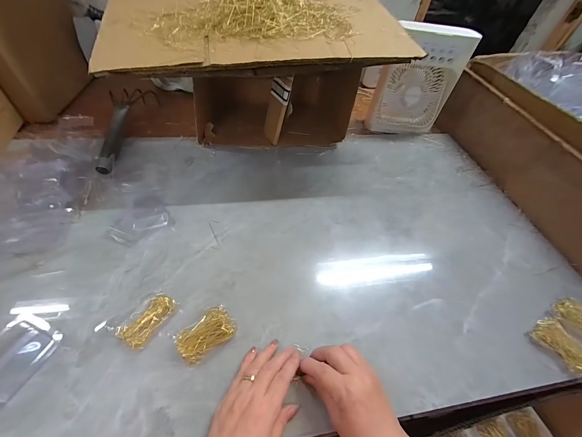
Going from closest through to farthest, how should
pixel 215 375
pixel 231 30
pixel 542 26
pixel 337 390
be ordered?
pixel 337 390
pixel 215 375
pixel 231 30
pixel 542 26

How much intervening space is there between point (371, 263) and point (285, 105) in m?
0.386

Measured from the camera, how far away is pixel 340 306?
400 millimetres

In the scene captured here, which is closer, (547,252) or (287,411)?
(287,411)

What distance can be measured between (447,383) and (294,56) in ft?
1.722

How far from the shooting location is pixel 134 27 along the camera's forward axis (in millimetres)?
432

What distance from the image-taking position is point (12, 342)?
331mm

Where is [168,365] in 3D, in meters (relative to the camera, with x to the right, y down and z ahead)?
(-0.156, 0.186, 0.327)

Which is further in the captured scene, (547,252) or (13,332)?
(547,252)

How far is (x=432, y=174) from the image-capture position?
2.072ft

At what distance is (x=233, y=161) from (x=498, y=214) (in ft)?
1.985

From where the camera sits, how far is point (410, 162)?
0.656 m

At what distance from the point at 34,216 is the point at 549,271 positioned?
3.055 feet

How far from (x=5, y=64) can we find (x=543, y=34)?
1.899m

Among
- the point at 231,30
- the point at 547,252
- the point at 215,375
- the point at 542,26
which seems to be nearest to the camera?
the point at 215,375

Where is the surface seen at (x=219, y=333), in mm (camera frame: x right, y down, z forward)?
(-95, 154, 346)

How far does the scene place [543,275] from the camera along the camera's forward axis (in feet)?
1.576

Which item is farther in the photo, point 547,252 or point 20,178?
point 547,252

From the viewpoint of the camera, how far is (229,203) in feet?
1.702

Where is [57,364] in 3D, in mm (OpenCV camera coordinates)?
(-290, 182, 321)

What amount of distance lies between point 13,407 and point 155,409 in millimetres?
157

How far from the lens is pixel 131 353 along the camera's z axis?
1.088 feet

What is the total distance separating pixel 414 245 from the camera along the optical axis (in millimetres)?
488
